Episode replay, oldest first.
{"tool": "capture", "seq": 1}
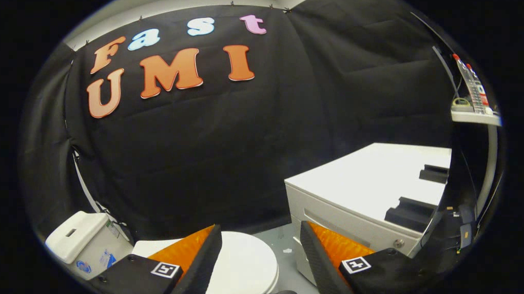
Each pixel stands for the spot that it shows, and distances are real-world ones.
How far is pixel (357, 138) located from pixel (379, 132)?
About 0.176 m
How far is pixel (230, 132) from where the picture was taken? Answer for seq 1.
About 1.042 m
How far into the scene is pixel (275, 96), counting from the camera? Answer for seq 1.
About 1.115 m
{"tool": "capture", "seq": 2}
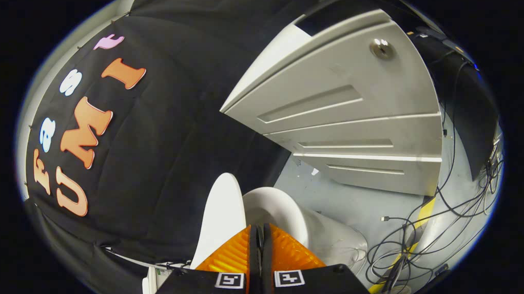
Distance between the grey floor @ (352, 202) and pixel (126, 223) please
About 1.370 m
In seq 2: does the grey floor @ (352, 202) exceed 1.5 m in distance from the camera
No
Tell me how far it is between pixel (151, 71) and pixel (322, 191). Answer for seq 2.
About 1.284 m
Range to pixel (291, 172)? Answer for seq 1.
About 1.209 m
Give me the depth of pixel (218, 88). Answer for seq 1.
About 0.988 m
